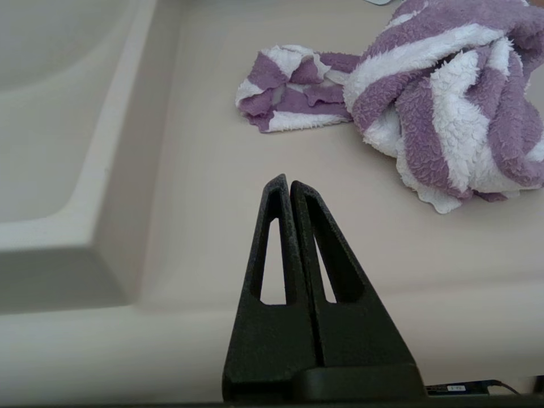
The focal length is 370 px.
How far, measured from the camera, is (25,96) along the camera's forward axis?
0.376 m

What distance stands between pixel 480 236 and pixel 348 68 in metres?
0.162

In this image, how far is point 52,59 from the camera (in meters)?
0.367

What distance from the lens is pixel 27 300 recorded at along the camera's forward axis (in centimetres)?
17.9

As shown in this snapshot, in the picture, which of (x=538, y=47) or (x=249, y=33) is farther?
(x=249, y=33)

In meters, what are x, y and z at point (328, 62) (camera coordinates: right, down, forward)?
(0.046, -0.116, 0.299)

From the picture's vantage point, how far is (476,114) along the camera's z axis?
0.628ft

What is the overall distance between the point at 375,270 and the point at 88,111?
0.976ft

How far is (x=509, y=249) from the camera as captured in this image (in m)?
0.214

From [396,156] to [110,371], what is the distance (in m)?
0.204

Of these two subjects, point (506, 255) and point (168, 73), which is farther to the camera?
point (168, 73)

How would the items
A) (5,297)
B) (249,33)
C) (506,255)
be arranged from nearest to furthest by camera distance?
(5,297) → (506,255) → (249,33)

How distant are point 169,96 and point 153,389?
0.236 meters

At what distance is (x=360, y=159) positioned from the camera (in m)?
0.264

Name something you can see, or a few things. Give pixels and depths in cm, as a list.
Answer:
- towel (446, 107): 19.7 cm

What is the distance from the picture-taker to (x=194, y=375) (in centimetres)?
17.6

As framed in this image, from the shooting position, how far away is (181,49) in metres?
0.369

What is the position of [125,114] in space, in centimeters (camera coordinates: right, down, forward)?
(-8.8, -5.3, 21.6)
